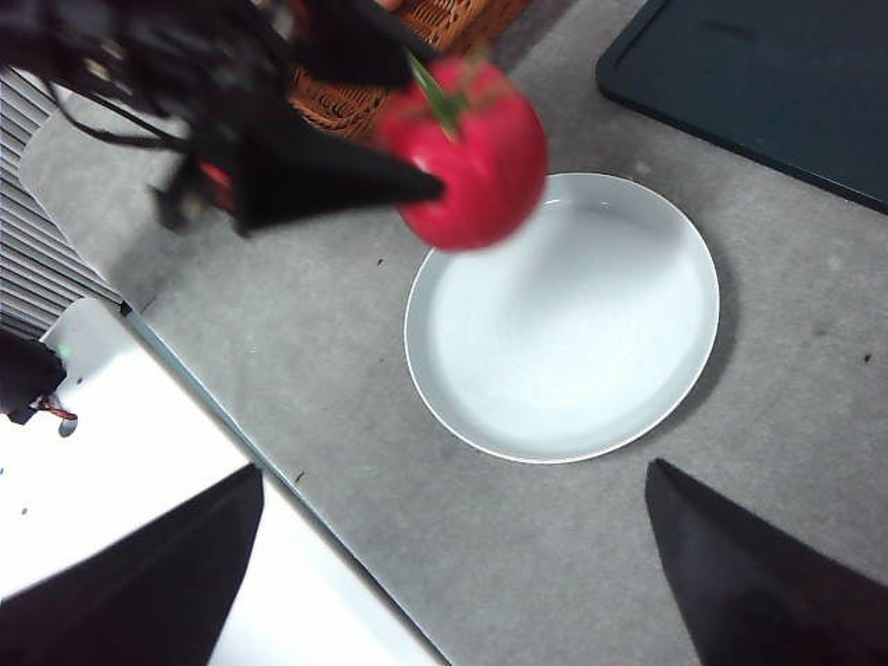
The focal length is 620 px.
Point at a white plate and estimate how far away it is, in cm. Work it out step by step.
Location: (625, 403)
Endpoints: (431, 410), (703, 238)
Size in pixels = sqrt((703 - 431)**2 + (410 - 238)**2) = 322 px
Actual size ~ 18.5 cm
Depth = focal length * actual size / size in pixels = 620 * 18.5 / 322 = 35.6 cm
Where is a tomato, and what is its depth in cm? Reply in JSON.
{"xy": [472, 153], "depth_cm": 23.2}
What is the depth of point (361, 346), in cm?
42.9
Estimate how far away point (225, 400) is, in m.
0.454
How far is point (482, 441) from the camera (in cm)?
35.8
